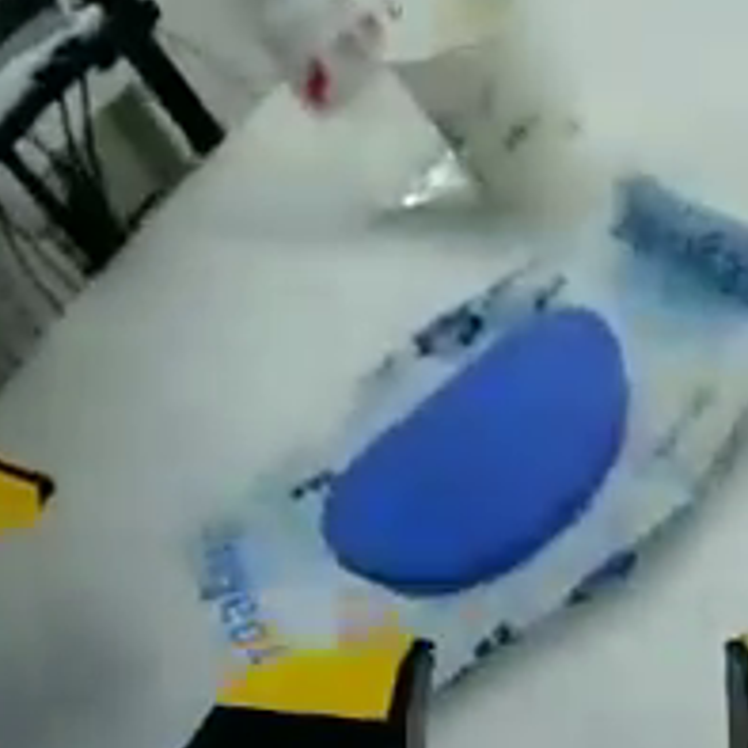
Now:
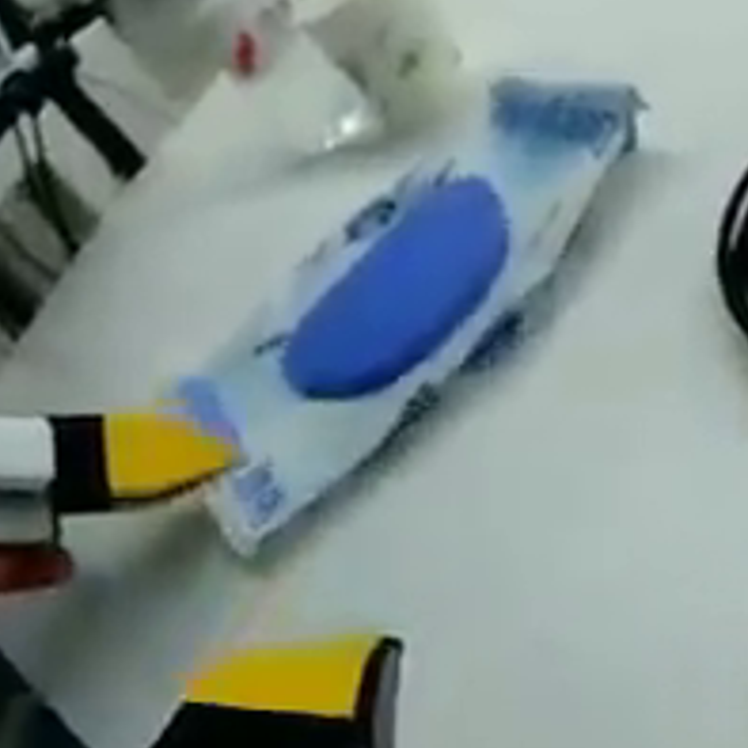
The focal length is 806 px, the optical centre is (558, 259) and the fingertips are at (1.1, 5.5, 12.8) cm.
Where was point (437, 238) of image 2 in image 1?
[534, 392]
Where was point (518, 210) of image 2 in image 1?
[645, 375]
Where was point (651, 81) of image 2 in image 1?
out of view
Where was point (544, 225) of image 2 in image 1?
[683, 421]
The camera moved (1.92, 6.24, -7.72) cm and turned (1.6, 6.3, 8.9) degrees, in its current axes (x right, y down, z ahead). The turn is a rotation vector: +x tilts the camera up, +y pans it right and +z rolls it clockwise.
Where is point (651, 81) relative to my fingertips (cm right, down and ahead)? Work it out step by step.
Match in image 1: out of view, so can't triangulate
Estimated depth ≈ 34.8 cm
Right of the camera ≈ 4.1 cm
Down from the camera ≈ -7.9 cm
Offset = (right, down, depth) − fingertips = (4.1, -7.9, 34.8) − (1.1, 5.5, 12.8) = (3.0, -13.4, 22.0) cm
Between the fingers? no
